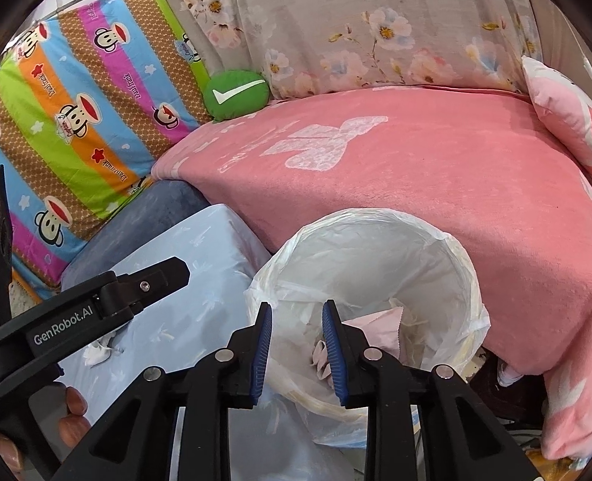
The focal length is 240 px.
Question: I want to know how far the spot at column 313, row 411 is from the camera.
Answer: 15.3 cm

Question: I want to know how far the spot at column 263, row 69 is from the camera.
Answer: 99.5 cm

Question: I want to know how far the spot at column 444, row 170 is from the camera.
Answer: 28.3 cm

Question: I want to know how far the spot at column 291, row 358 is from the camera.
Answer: 24.6 cm

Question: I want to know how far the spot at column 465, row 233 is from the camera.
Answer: 22.1 cm

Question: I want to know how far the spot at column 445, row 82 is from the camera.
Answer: 56.5 cm

